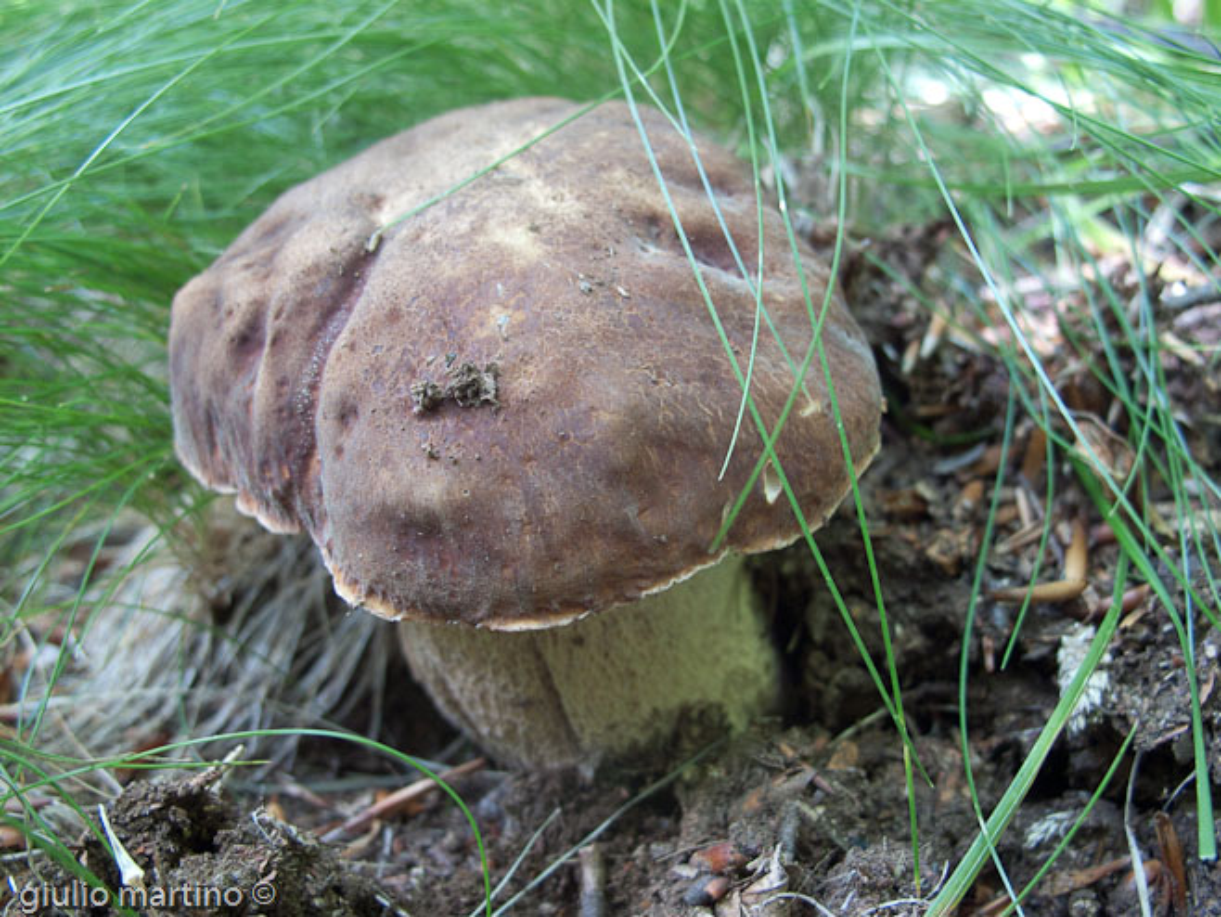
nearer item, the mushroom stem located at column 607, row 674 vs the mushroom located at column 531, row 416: mushroom
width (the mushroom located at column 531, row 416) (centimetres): 10.2
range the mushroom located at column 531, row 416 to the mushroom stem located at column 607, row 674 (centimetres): 6.4
